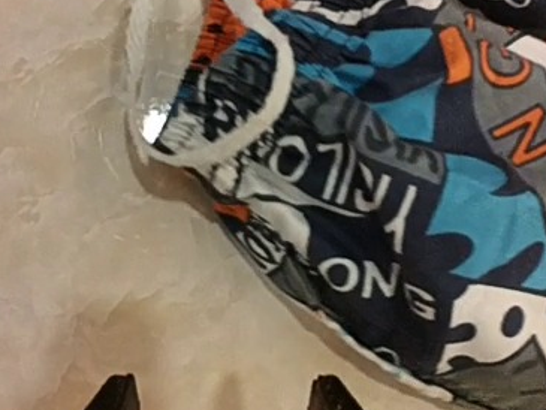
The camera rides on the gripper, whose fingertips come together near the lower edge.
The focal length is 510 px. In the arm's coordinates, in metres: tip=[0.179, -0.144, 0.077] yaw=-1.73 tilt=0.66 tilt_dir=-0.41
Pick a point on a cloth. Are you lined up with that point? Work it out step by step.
Cloth: pixel (473, 183)
Spot straight below the gripper: (183, 335)
Error right in the image ≈ 0.074 m
Error up in the image ≈ 0.046 m
Image right, in the arm's axes = (cos(yaw), sin(yaw)) = (cos(-1.73), sin(-1.73)) = (-0.159, -0.987)
Image up, in the arm's axes = (-sin(yaw), cos(yaw)) = (0.987, -0.159)
Move = error right × image right + error up × image up = 0.074 × (-0.159, -0.987) + 0.046 × (0.987, -0.159) = (0.034, -0.080) m
Goal = tip + move = (0.179, -0.144) + (0.034, -0.080) = (0.213, -0.224) m
Distance to move = √(0.034² + (-0.080)²) = 0.087 m
Lined up (within 0.02 m)? 0.087 ≥ 0.02, so no
